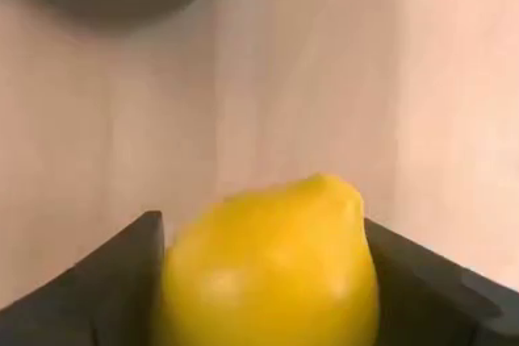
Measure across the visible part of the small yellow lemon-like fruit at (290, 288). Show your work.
Real size: about 4.0 cm
Endpoints: (160, 288), (376, 288)
Size in pixels = 376 - 160 = 216 px
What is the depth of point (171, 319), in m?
0.08
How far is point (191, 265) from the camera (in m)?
0.08
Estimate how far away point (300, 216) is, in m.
0.08
